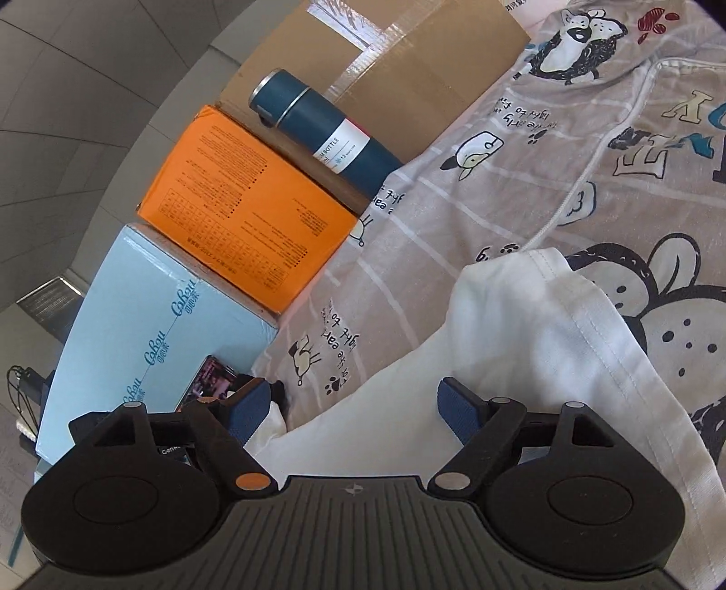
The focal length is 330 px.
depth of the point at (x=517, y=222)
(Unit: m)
Approximately 0.185 m.
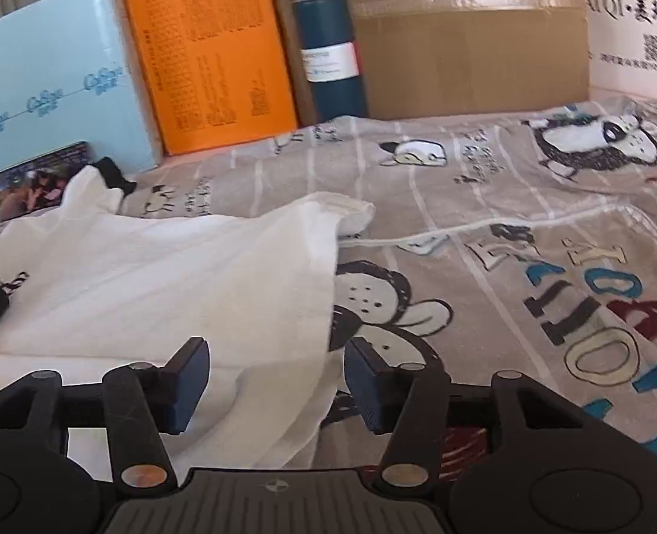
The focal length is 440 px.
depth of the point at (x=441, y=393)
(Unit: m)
Approximately 0.084 m.
